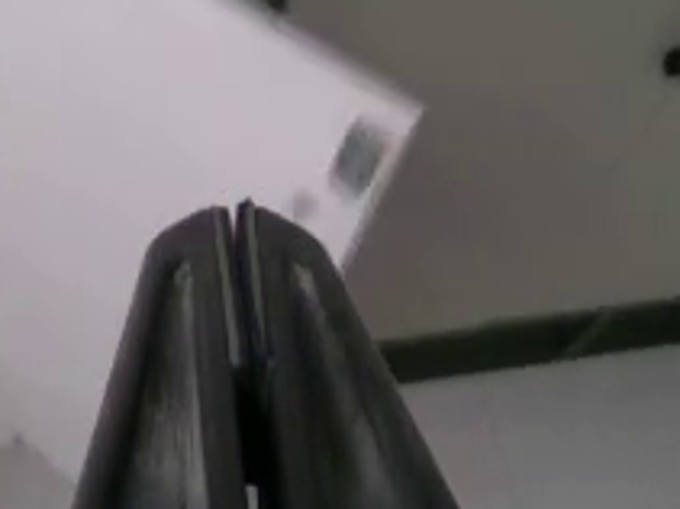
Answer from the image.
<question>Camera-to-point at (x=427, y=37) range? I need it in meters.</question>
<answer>0.569 metres</answer>
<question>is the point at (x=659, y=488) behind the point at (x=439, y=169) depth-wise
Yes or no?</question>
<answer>yes</answer>
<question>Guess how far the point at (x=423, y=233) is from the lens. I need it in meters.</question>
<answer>0.773 metres</answer>
